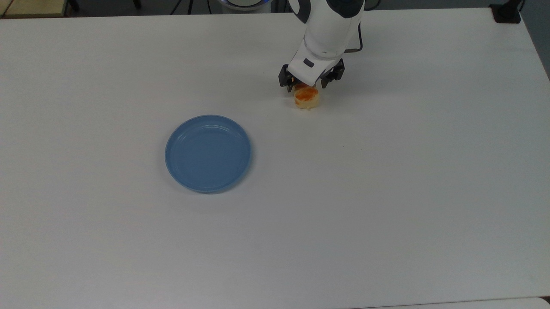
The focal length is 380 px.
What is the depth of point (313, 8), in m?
0.675
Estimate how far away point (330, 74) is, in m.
0.925
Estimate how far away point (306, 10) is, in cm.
69.0
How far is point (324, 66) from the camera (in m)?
0.753
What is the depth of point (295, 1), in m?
0.701
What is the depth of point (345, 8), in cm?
62.9
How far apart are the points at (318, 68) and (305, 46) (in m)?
0.052
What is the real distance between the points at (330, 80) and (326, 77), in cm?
2.8
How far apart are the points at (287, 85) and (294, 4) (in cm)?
24.0
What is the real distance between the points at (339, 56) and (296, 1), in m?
0.134
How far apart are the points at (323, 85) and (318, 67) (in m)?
0.216
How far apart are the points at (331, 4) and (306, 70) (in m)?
0.152
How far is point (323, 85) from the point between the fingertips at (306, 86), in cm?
4.3
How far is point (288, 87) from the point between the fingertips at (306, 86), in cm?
5.3
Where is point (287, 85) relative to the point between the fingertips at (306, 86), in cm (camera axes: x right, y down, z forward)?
-4.9, 0.6, -4.4
